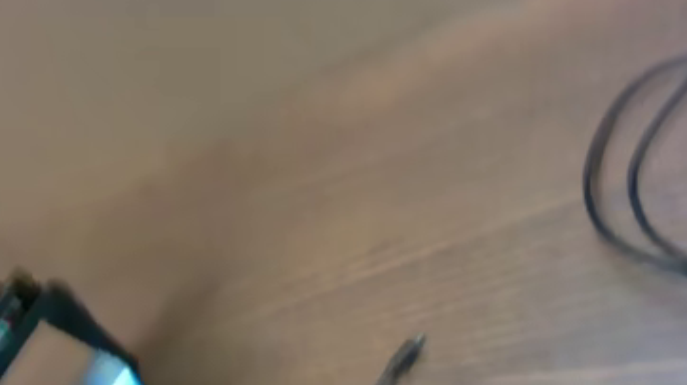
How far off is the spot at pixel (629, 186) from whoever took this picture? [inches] 15.6
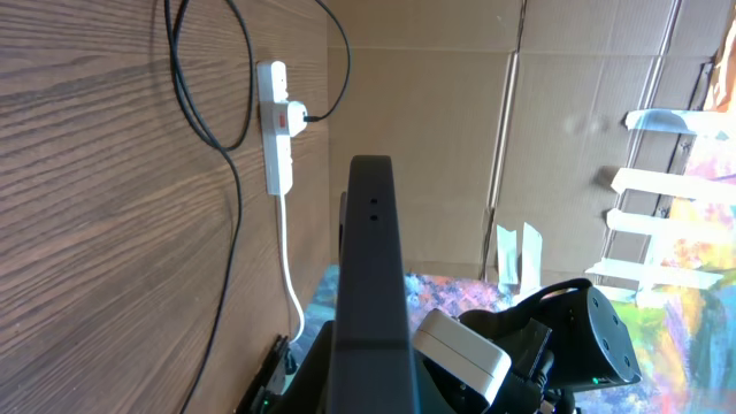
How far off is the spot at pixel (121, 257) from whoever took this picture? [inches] 12.4
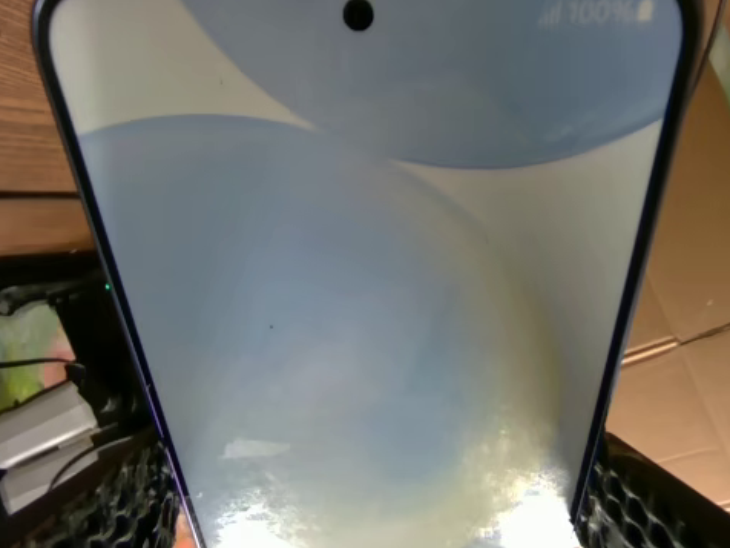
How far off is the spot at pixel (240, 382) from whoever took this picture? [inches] 3.1
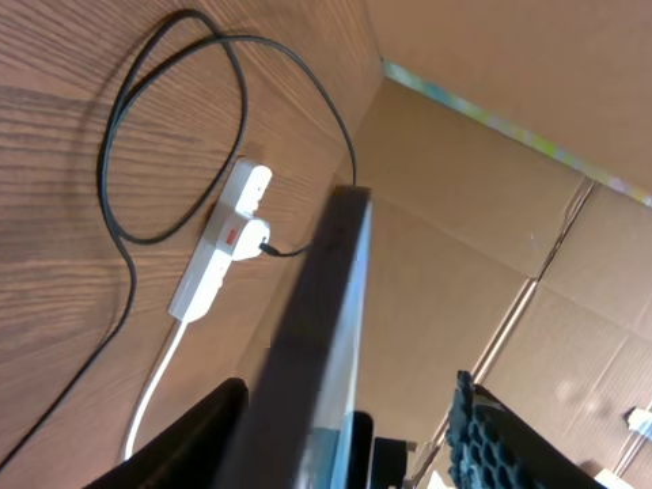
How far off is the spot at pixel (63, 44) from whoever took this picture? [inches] 10.1
